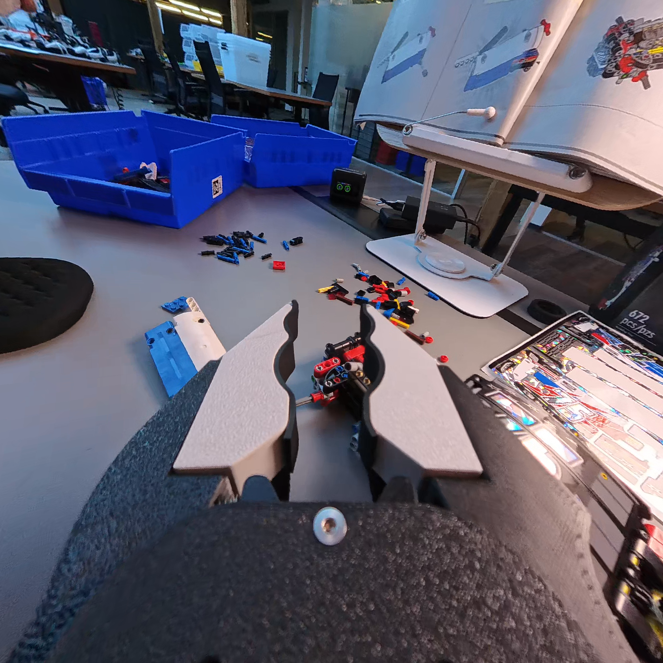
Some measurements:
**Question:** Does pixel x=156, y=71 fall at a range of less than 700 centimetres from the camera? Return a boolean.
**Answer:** True

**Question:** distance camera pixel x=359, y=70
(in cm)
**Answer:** Approx. 446.1 centimetres.

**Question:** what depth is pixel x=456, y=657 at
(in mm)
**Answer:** Approx. 37 millimetres.

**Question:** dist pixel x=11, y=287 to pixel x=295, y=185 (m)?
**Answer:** Approx. 0.562 metres.

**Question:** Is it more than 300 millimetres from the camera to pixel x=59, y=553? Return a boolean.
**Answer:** False

